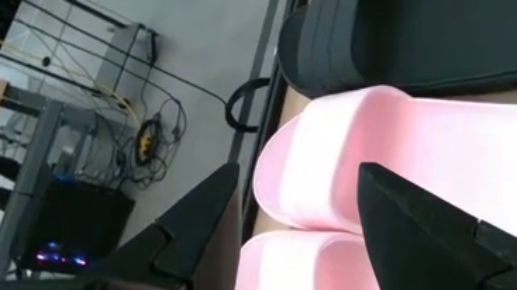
Tell me which way, left or right, the TCP should go for the pink slide located at (461, 172). right
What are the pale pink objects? They are slide sandals.
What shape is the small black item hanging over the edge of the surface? It is a curved loop, like a ring.
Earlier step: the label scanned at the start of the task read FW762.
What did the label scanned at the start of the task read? The label read FW762.
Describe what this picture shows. A gripper's black fingers are held over a pair of pink slides beside dark footwear on a raised surface, with cables and electronic equipment on the grey floor below.
In gripper-forward terms, how far away is the pink slide located at (461, 172) from the tips (m)? Leave out the unit. 0.126
